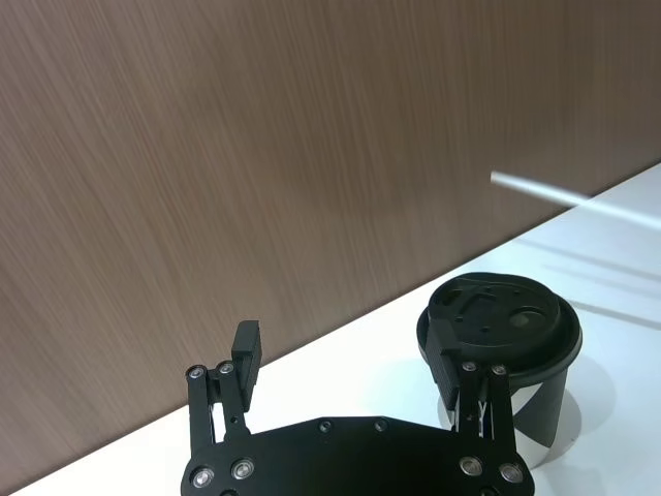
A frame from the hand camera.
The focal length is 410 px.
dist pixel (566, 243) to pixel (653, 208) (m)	0.13
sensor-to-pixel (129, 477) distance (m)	0.34
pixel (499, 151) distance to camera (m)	0.47
